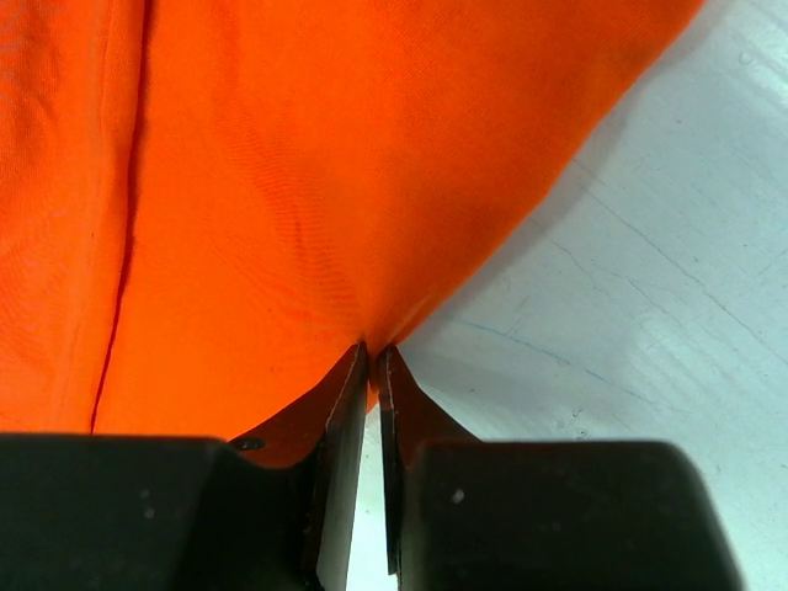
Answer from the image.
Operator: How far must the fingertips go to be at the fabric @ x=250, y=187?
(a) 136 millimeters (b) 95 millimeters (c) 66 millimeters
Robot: (c) 66 millimeters
